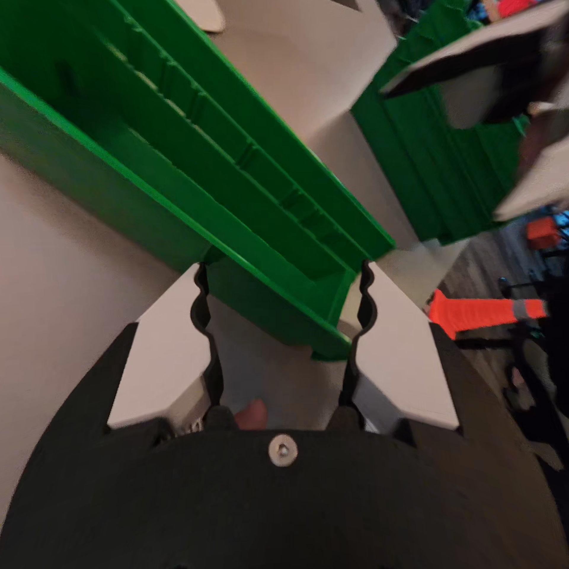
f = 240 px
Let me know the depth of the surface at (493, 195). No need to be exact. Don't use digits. Thirty-two centimetres
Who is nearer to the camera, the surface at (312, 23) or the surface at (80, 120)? The surface at (80, 120)
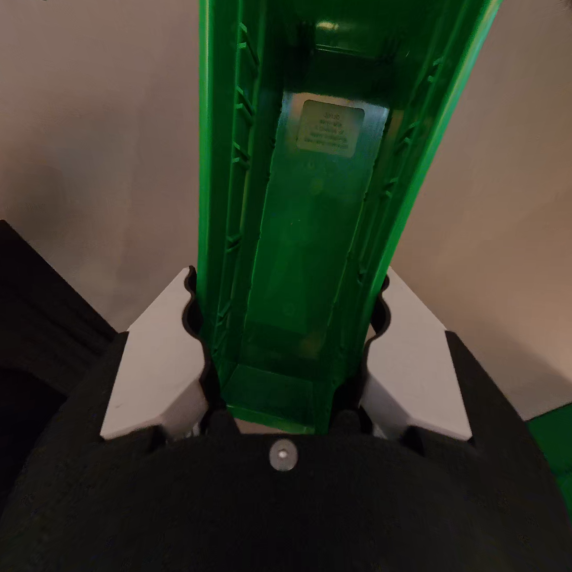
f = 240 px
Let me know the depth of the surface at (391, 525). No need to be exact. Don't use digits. Four centimetres
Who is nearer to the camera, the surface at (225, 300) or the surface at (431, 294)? The surface at (225, 300)
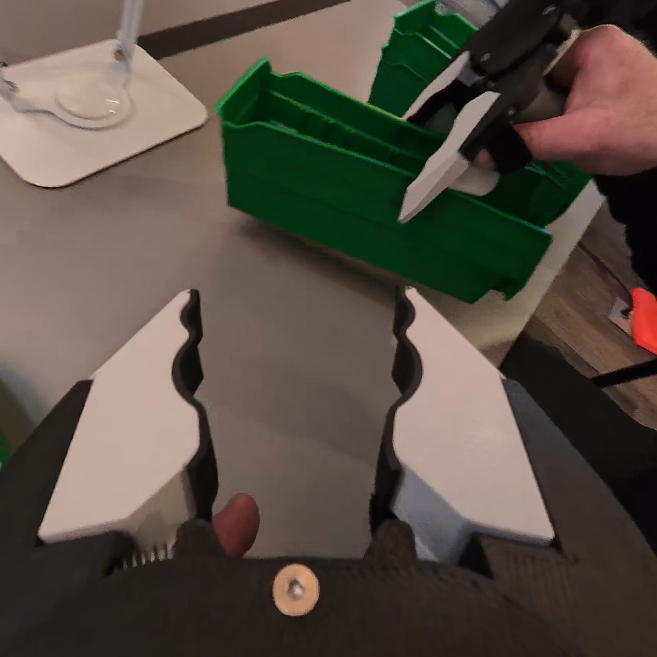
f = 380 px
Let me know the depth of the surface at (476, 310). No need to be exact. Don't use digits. Forty-seven centimetres
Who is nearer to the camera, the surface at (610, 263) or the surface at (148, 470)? The surface at (148, 470)
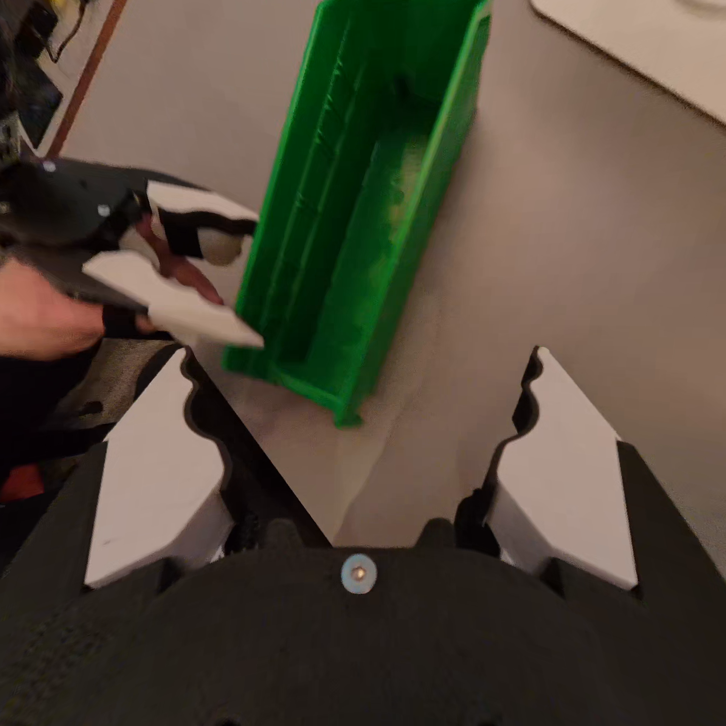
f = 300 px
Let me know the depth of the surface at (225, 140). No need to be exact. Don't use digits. Thirty-five centimetres
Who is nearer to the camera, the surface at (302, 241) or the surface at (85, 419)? The surface at (302, 241)
